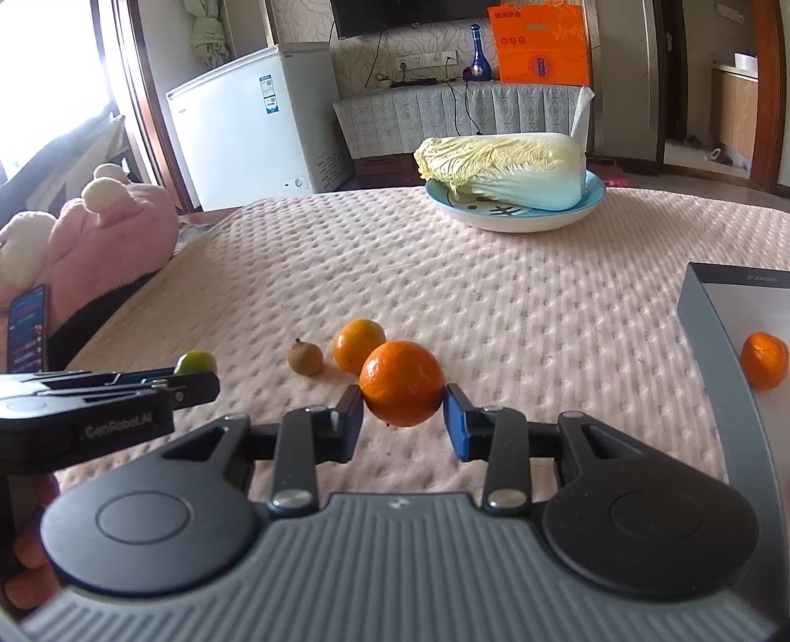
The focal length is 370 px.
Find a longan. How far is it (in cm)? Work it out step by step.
Position in the image: (305, 357)
Endpoints: (288, 352), (324, 366)
Apparent span = sqrt((324 - 288)**2 + (366 - 352)**2) = 39 px
Physical span ~ 2.5 cm
Depth = focal length * physical span / apparent span = 370 * 2.5 / 39 = 23.7 cm
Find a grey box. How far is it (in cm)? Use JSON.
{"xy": [701, 346], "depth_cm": 17.3}
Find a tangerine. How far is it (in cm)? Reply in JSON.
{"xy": [401, 383], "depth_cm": 13.2}
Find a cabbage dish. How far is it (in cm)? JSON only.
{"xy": [514, 218], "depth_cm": 30.7}
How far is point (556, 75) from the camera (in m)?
1.249
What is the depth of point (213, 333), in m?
0.294
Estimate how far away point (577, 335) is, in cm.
22.6
